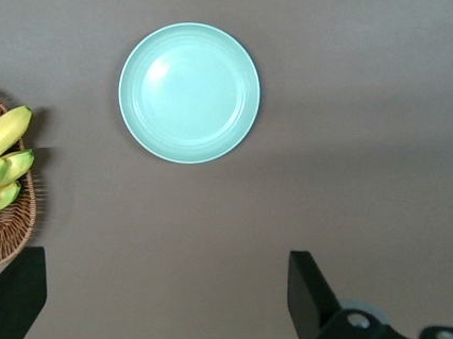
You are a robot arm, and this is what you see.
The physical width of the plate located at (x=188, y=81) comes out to 20 cm.
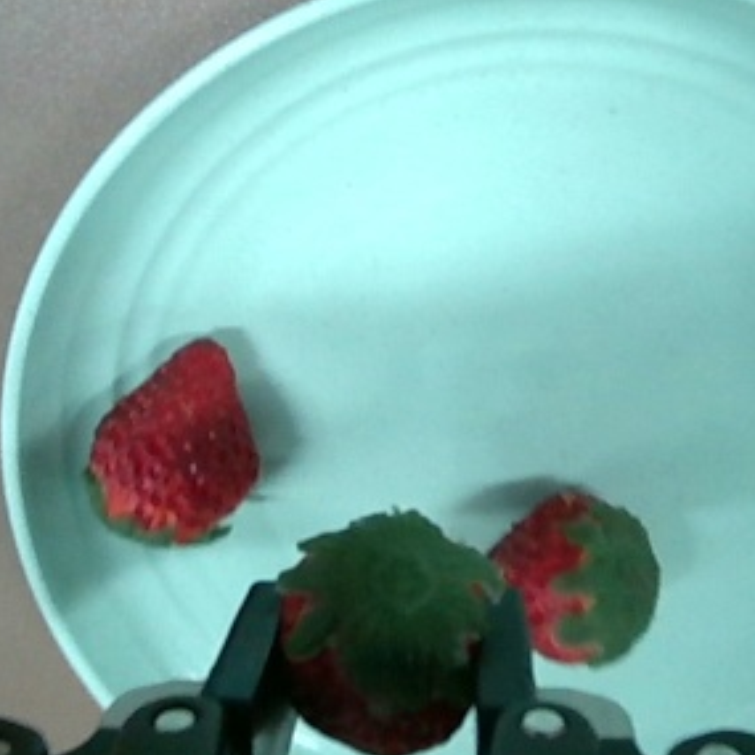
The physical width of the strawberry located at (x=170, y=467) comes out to 3 cm.
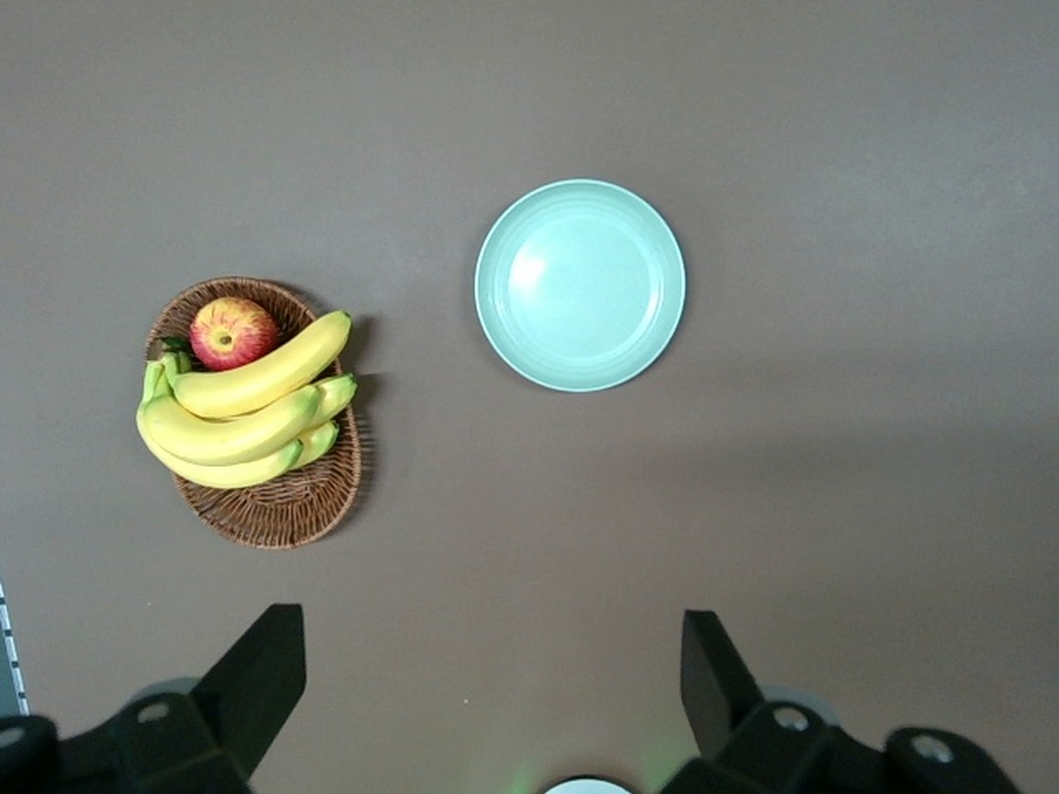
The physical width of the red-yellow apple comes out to 7 cm.
